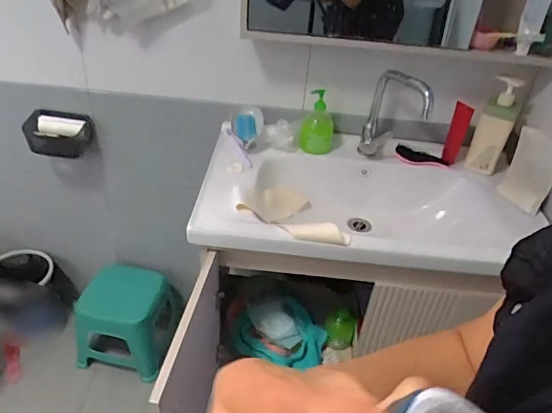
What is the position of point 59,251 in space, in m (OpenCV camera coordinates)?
(-0.705, 0.148, 1.495)

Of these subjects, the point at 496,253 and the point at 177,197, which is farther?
the point at 177,197

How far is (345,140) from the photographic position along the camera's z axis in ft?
4.022

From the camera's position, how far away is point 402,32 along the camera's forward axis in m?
2.326

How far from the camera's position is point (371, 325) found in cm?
101.8

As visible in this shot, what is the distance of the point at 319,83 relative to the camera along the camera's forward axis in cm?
107.1

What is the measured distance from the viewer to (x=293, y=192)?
1.129 m

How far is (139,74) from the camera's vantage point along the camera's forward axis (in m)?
1.199

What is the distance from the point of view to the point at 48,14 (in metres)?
1.015

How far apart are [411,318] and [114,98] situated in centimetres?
89.4

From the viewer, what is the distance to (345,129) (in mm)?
1224

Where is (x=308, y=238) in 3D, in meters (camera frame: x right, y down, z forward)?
(0.062, 0.061, 0.884)

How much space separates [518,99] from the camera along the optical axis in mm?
1020

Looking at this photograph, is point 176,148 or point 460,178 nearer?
point 460,178

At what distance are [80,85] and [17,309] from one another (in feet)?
2.543

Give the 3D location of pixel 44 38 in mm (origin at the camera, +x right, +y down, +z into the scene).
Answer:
(-550, -399, 1091)

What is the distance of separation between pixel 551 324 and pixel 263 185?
906 mm

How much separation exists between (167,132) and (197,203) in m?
0.376

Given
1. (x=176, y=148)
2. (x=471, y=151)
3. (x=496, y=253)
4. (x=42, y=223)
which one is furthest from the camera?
(x=42, y=223)

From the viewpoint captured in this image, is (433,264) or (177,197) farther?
(177,197)

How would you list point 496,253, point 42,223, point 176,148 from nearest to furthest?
point 496,253 → point 176,148 → point 42,223

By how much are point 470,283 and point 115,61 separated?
998 mm

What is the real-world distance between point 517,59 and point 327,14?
0.771 meters
